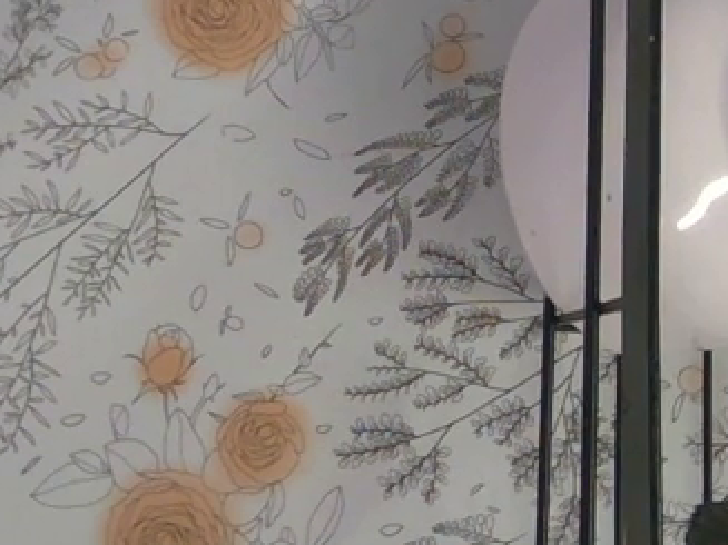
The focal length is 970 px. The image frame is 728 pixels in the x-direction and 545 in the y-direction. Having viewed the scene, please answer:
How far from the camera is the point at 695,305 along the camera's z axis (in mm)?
235

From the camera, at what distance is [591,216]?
0.736ft

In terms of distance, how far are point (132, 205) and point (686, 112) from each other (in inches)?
6.84

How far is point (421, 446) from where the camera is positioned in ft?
1.012

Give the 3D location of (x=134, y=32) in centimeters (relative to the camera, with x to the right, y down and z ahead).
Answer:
(-7.7, -8.1, 31.4)

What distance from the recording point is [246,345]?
307 mm

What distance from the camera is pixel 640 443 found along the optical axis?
6.34 inches

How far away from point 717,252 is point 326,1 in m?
0.158

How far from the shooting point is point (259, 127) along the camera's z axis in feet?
1.030

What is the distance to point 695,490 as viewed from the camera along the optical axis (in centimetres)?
31.3

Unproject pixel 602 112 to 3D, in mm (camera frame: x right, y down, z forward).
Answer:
(54, -37, 221)

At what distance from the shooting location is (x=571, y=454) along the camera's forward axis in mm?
312

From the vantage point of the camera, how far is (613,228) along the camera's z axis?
0.226 metres

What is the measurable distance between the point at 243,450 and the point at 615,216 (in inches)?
5.59

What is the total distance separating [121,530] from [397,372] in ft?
0.324

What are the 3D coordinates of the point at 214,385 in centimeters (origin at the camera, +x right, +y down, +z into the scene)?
(-4.8, 3.5, 30.6)

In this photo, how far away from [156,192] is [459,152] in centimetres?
10.0

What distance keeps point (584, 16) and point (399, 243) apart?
105 mm
